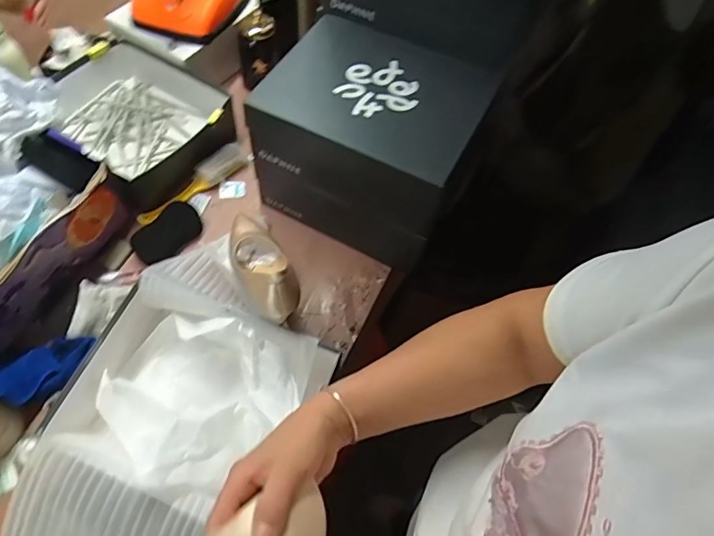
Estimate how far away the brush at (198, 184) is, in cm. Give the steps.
Edges: (137, 220), (244, 150)
True size across the view ≈ 22.8 cm
Size in the image = √((244 − 137)² + (220 − 150)²) = 128 px
Focal length ≈ 480 px
Depth = focal length × true size / size in the image = 480 × 22.8 / 128 = 85.5 cm
